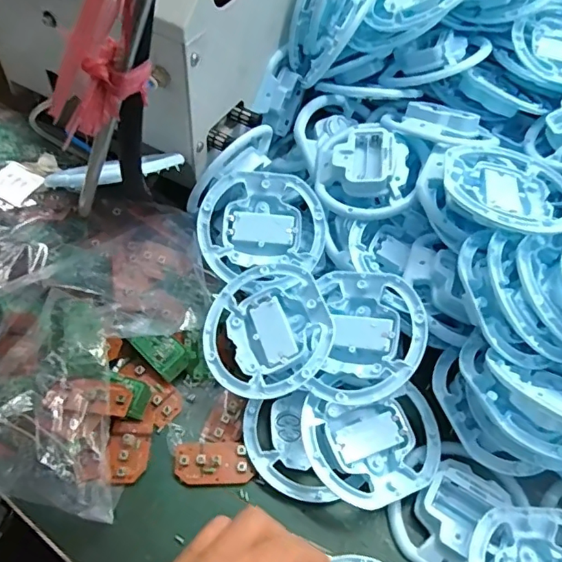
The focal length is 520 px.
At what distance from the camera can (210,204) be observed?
433 millimetres

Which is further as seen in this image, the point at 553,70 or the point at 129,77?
the point at 553,70

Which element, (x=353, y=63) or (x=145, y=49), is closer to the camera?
(x=145, y=49)

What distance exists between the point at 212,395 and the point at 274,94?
28.3 centimetres

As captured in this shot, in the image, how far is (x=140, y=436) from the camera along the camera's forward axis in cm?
39.1

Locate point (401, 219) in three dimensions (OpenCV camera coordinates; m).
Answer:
(0.107, -0.054, 0.459)

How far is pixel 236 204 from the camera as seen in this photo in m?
0.439

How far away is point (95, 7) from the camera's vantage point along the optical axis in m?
0.225

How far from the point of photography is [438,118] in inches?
17.45

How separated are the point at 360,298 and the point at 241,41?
0.230m

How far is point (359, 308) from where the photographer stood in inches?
16.02

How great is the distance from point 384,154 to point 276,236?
11.5 centimetres

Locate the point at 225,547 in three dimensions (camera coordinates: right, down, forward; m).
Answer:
(-0.029, 0.138, 0.268)

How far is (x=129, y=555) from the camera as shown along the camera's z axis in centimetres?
35.6

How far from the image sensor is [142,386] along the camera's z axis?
1.330 feet

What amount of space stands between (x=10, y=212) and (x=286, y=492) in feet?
0.953

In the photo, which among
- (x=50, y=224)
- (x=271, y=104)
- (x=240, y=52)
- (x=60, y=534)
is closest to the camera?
(x=60, y=534)

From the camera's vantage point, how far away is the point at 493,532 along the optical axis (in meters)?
0.348

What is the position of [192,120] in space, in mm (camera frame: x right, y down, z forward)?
(-69, -126, 406)

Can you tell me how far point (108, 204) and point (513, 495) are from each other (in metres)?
0.400

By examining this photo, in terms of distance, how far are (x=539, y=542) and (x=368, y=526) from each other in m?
0.116

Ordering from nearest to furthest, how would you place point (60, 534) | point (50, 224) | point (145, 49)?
point (145, 49) < point (60, 534) < point (50, 224)
